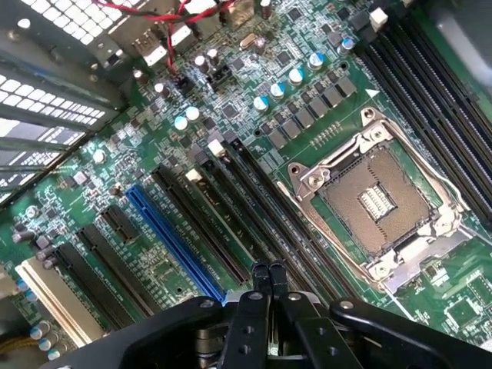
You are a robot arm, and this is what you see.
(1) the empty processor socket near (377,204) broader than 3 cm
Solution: Yes
